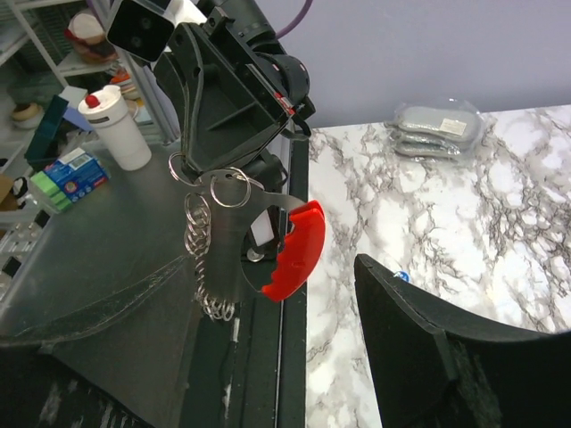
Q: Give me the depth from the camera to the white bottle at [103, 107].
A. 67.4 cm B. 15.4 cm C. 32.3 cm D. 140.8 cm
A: A
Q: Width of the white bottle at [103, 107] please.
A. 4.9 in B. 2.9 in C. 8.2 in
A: B
